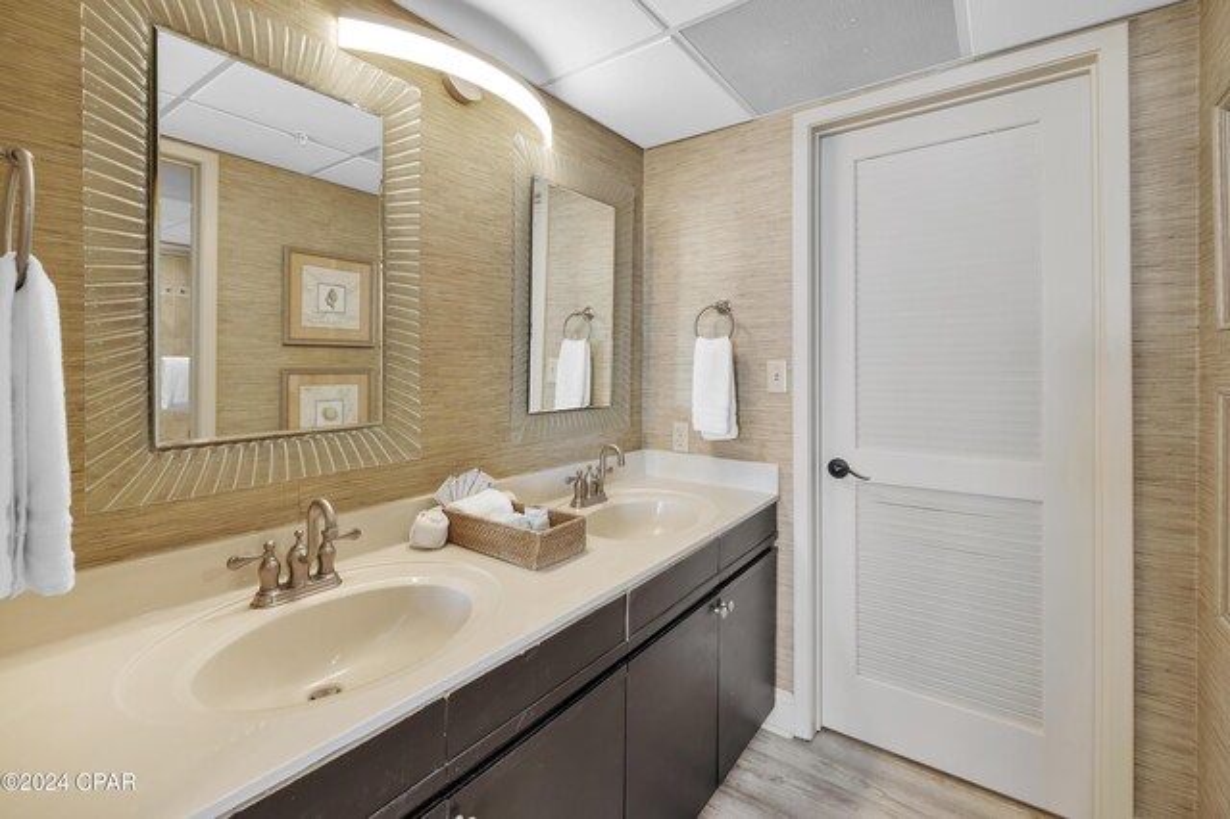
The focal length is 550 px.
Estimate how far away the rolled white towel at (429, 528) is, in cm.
127.4
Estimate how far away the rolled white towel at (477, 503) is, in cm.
133.8
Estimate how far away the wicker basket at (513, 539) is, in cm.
122.5
